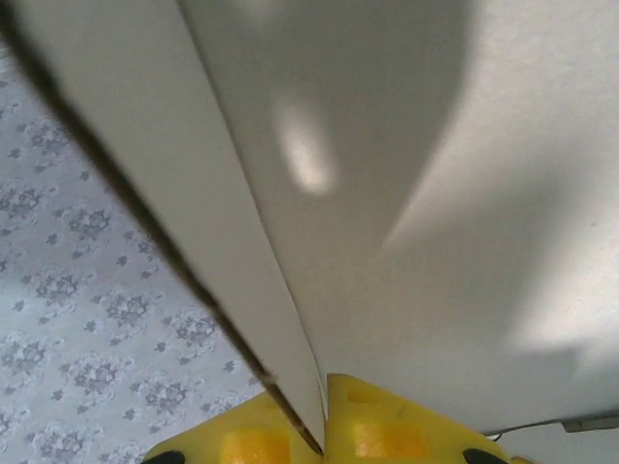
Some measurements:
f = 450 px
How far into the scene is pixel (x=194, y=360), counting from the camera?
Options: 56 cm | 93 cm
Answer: 56 cm
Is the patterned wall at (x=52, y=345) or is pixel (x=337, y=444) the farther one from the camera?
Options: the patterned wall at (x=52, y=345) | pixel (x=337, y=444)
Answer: the patterned wall at (x=52, y=345)
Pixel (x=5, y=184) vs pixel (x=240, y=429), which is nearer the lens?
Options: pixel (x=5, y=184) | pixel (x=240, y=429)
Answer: pixel (x=240, y=429)
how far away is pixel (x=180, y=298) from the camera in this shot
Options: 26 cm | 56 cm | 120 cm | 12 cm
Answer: 56 cm
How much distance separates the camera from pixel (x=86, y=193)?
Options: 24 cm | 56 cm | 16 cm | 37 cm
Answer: 56 cm
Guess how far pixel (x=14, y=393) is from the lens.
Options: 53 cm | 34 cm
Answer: 53 cm
